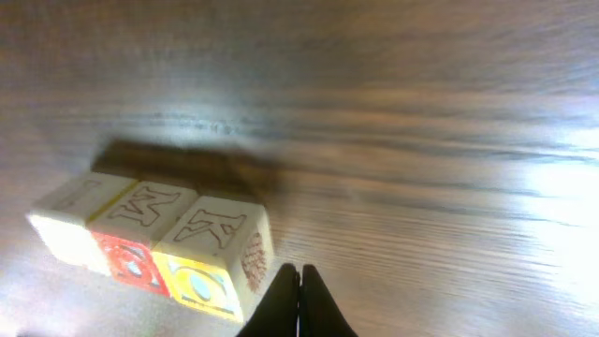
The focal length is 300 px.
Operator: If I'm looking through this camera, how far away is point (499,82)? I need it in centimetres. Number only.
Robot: 7
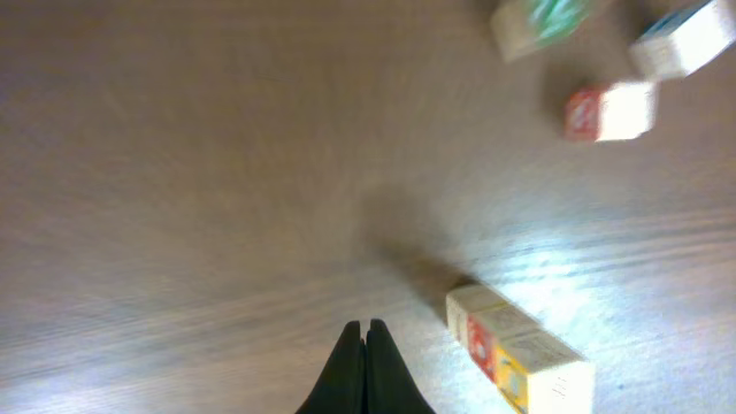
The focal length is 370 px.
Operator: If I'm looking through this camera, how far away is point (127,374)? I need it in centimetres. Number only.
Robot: 21
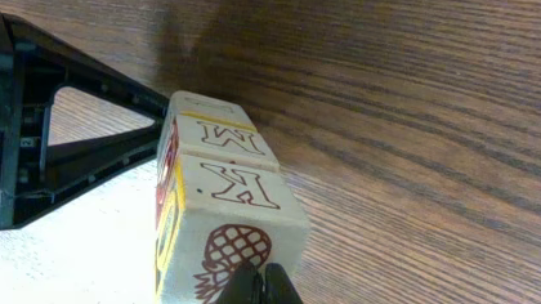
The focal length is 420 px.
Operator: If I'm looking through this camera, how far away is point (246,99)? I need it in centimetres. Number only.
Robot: 18
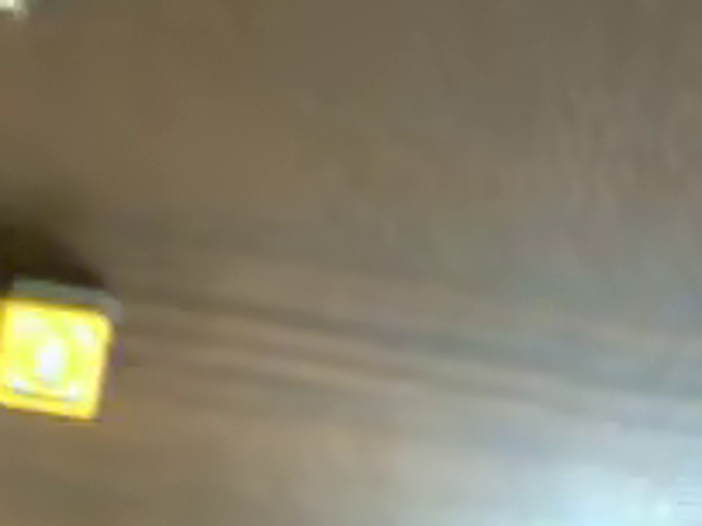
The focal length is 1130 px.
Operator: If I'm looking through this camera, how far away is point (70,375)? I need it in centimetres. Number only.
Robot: 29
